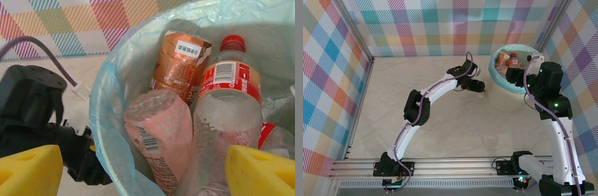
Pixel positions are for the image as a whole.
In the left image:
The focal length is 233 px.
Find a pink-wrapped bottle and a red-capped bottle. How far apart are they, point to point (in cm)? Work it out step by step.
Pink-wrapped bottle: pixel (157, 132), depth ≈ 21.0 cm
Red-capped bottle: pixel (228, 84), depth ≈ 21.7 cm
Difference across the image ≈ 7.9 cm
Depth difference = 21.7 − 21.0 = 0.7 cm
Total distance = √(difference across the image² + depth difference²) = √(7.9² + 0.7²) = 7.9 cm
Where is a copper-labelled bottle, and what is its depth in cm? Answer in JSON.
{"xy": [178, 66], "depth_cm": 26.0}
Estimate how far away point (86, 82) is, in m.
0.656
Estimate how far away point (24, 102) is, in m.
0.251
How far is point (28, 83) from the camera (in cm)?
25.1
